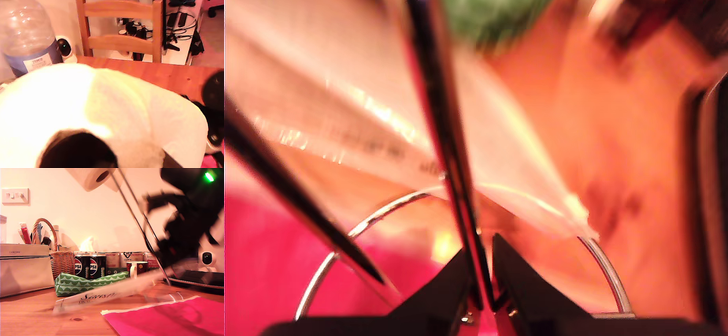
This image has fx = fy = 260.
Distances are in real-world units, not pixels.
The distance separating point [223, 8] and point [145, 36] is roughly 148.7 cm.
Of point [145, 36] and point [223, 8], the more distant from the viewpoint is point [223, 8].
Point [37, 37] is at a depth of 72.9 cm.
